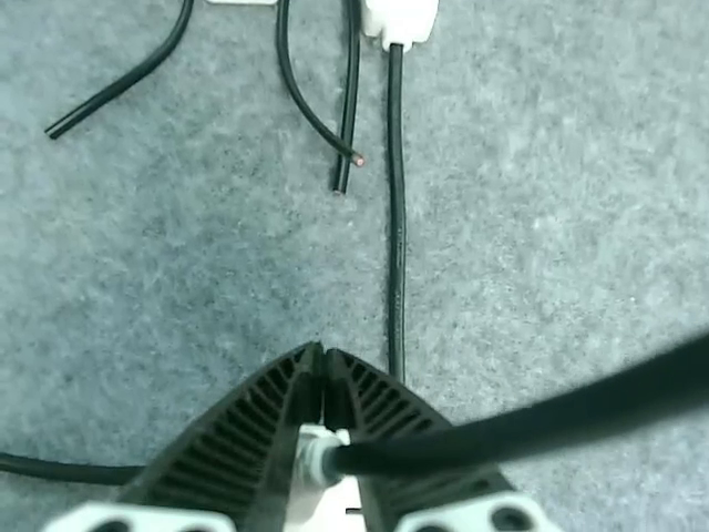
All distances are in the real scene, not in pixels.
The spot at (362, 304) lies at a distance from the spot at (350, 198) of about 0.038 m.
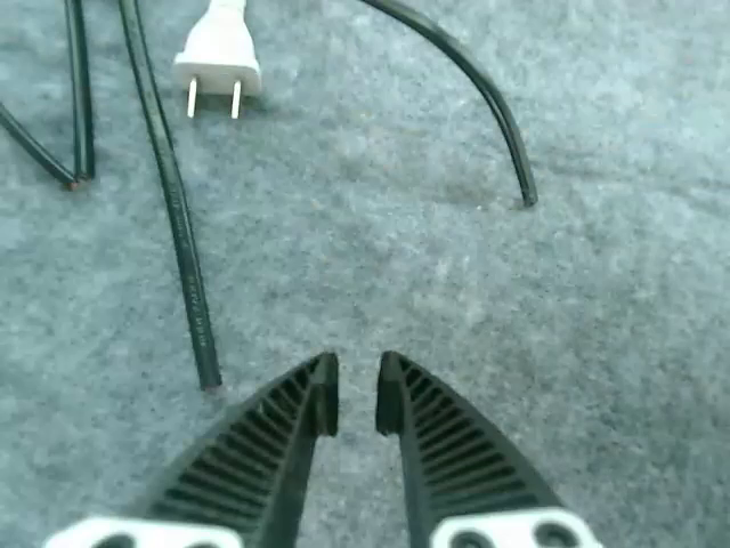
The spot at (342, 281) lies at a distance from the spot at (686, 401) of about 0.109 m.
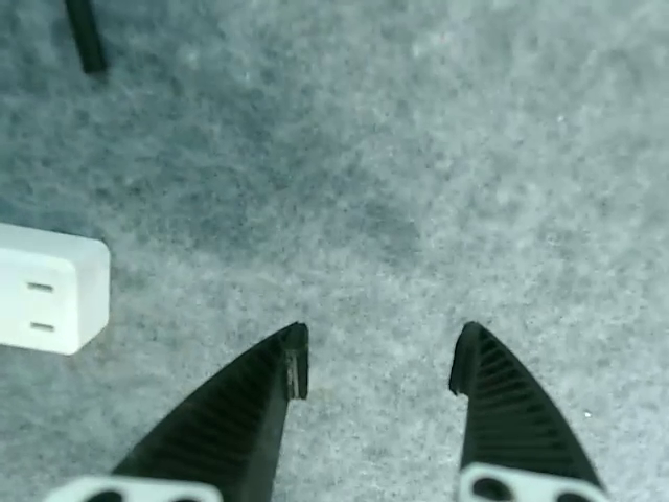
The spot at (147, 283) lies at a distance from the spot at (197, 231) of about 0.023 m.
